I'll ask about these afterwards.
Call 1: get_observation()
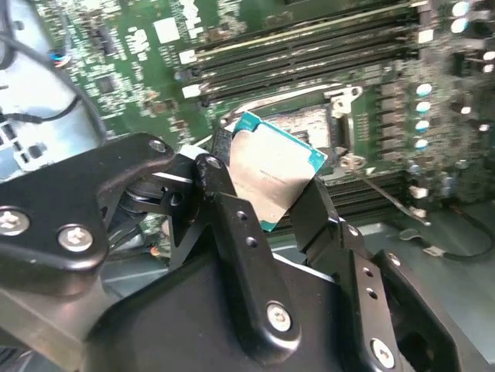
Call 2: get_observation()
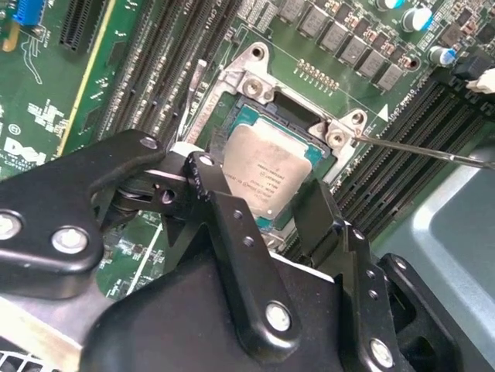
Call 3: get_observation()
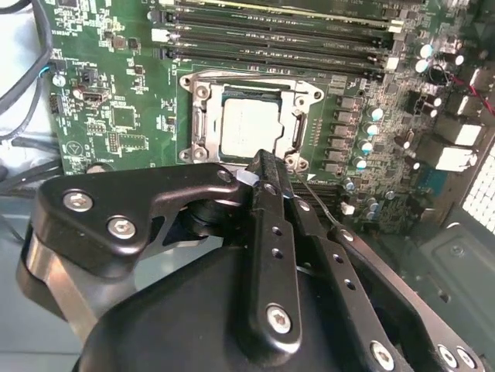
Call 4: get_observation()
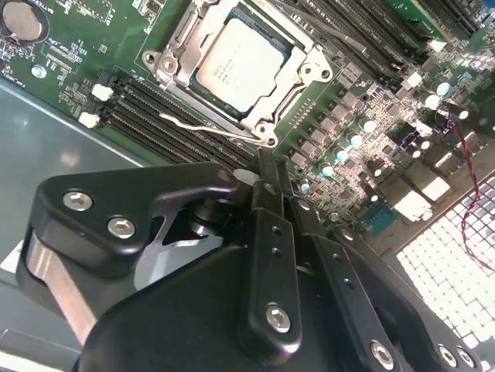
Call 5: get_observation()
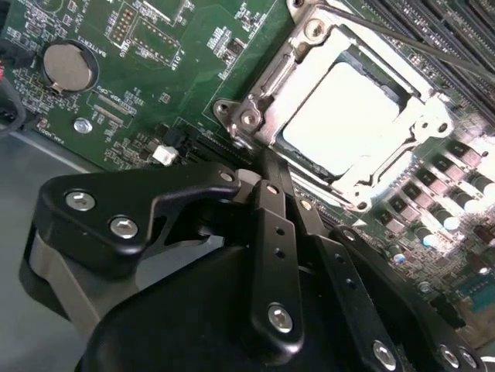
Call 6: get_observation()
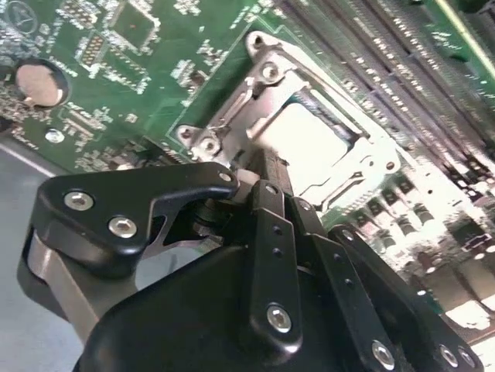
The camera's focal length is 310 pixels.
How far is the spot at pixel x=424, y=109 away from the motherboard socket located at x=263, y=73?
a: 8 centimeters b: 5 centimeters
a
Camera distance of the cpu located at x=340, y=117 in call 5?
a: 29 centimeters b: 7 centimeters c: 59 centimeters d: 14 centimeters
d
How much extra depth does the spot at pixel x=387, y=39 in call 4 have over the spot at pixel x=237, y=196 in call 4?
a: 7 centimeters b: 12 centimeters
a
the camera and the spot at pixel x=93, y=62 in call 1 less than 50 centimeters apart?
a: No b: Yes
b
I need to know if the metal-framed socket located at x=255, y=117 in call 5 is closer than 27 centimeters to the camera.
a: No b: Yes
b
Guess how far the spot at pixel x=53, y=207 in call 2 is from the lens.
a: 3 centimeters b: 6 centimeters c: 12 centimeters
b
